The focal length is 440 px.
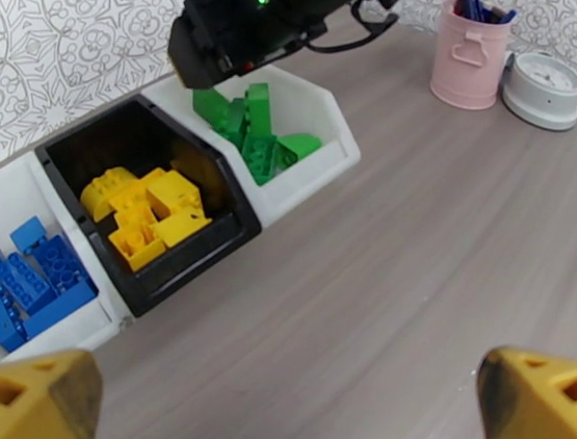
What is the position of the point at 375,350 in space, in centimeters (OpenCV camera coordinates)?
(6.2, 9.3, 29.3)

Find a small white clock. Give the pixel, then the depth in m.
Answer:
(543,86), 0.436 m

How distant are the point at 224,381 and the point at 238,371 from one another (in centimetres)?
1.2

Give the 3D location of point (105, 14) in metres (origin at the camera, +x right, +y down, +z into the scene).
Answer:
(-0.243, -0.266, 0.488)

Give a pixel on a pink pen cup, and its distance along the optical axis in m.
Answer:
(469, 57), 0.439 m

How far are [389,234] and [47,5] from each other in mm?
475

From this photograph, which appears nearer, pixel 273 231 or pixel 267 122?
pixel 273 231

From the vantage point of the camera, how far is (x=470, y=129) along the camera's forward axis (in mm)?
461

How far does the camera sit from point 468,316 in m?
0.305

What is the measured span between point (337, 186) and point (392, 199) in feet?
0.175

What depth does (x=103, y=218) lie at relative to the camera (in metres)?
0.378

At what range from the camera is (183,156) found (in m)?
0.361

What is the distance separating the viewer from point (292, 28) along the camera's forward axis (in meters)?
0.257

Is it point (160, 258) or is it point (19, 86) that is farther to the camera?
point (19, 86)

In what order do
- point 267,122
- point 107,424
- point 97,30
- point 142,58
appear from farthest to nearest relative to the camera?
point 142,58 > point 97,30 > point 267,122 > point 107,424

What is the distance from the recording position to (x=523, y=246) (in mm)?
345

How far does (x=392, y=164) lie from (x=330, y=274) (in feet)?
0.485

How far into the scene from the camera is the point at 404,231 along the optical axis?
365 millimetres

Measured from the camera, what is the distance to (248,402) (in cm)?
27.1
